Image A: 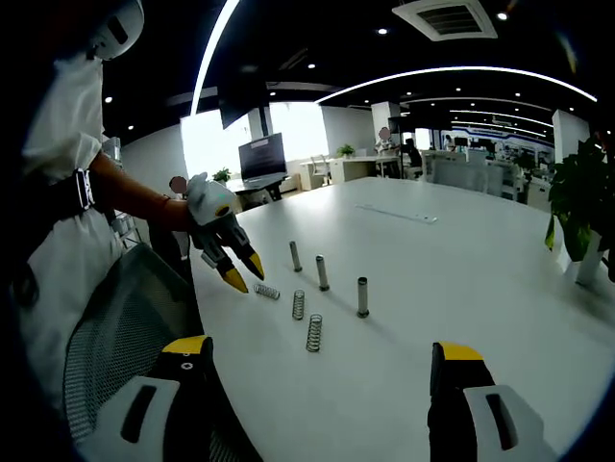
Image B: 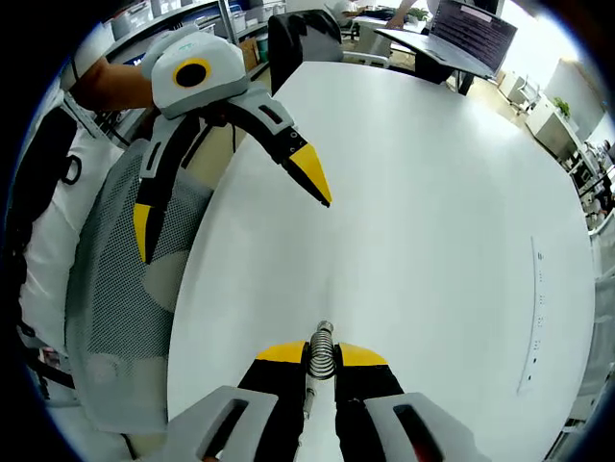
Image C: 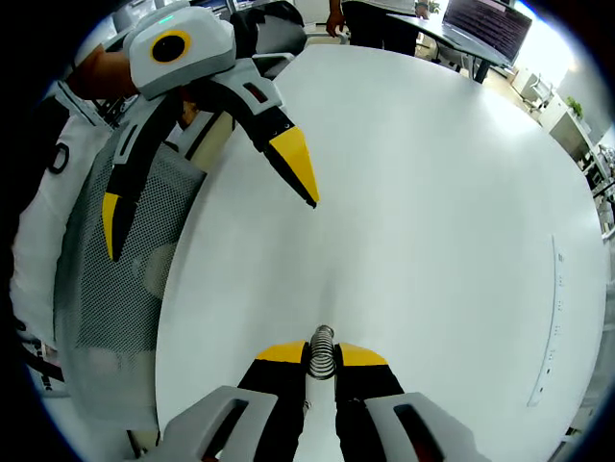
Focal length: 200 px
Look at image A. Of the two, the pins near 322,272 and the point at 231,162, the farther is the point at 231,162.
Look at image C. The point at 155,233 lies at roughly 0.21 metres from the camera.
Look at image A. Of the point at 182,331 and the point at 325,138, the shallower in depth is the point at 182,331.
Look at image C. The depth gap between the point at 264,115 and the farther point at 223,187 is 0.13 metres.
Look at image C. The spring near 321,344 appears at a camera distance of 0.11 metres.
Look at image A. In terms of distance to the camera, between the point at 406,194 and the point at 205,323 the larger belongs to the point at 406,194.
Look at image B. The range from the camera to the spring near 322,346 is 0.10 metres.
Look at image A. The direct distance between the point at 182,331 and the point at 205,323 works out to 0.04 metres.
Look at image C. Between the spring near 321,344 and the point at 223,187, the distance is 0.22 metres.
